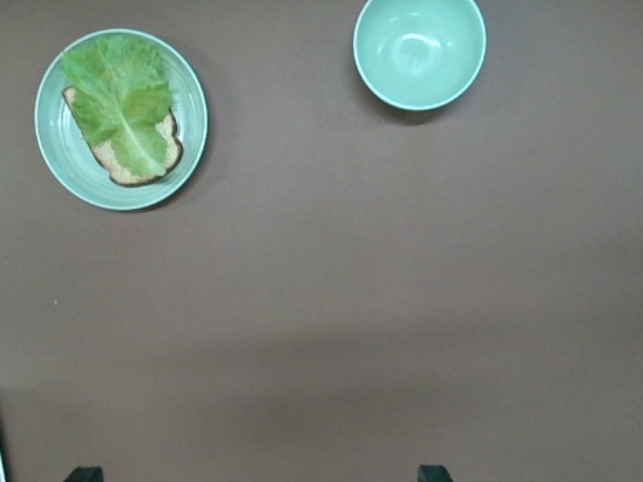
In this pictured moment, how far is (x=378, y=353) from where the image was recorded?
0.63 meters

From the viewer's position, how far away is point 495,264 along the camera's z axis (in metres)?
0.62

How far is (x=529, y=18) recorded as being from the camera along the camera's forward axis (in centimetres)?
61.1

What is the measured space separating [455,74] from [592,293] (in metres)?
0.29

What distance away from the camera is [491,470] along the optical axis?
0.64 metres

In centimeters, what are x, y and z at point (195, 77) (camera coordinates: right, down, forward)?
(-14.0, -18.1, 59.6)

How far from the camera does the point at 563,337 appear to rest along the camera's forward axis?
628mm

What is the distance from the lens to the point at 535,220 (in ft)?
2.04

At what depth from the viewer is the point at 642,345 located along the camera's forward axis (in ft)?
2.06

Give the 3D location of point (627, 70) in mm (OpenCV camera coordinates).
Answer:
(336, -187, 613)

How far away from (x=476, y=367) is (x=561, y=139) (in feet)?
0.91

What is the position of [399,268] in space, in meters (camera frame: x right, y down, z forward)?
(0.090, 0.033, 0.626)

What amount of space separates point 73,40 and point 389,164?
0.39m

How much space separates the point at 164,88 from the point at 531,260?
459 mm

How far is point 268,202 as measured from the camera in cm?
62.4

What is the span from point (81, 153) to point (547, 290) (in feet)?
1.85

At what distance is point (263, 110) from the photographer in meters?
0.62

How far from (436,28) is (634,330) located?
1.351 ft
